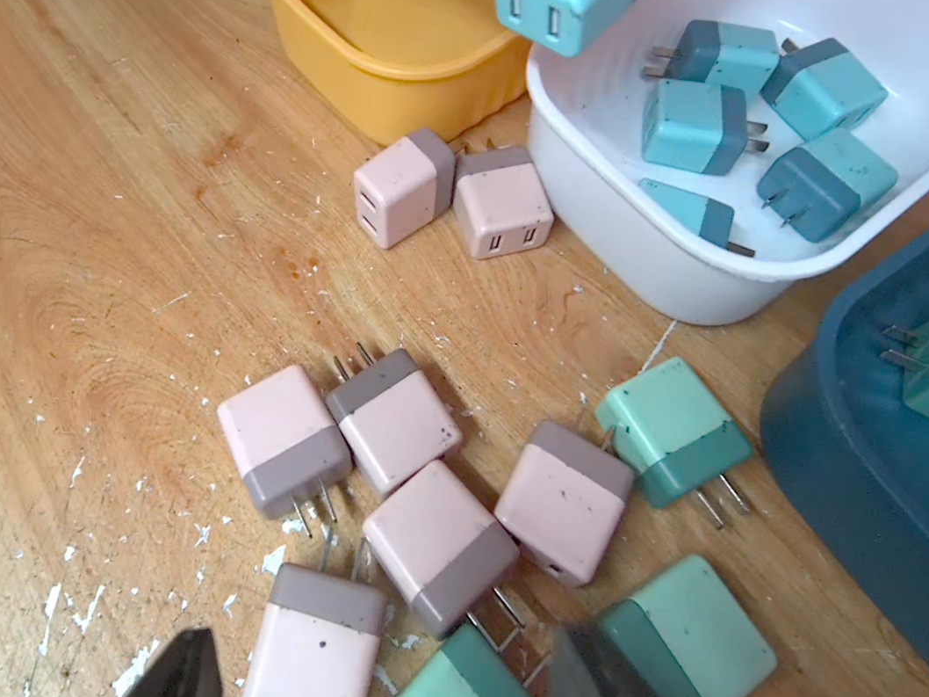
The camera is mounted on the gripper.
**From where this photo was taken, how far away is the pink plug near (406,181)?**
27.9 centimeters

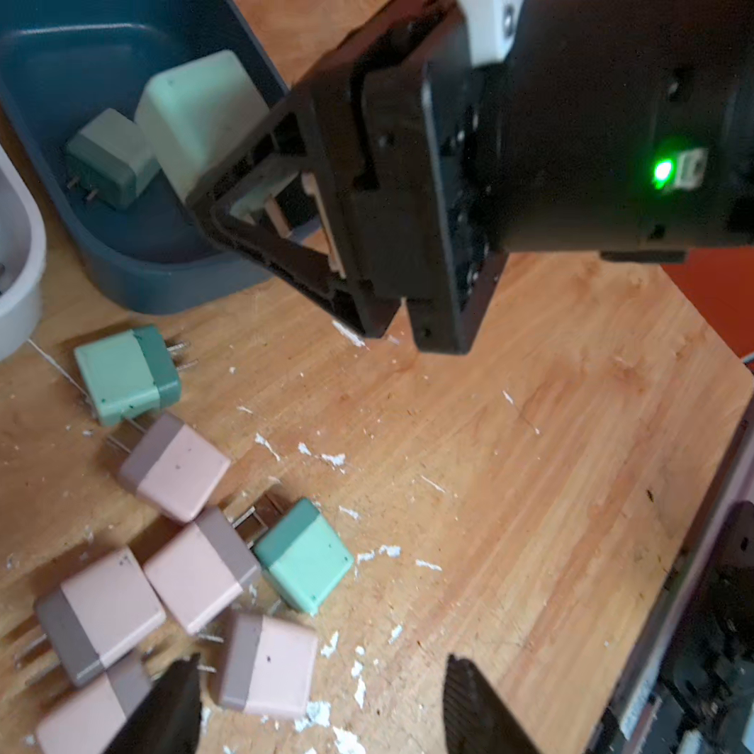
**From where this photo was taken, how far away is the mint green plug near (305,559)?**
25.4 centimeters

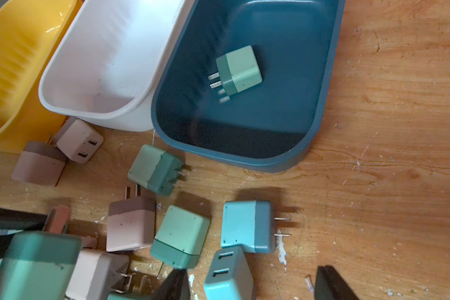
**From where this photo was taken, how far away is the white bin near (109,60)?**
38.2 centimeters

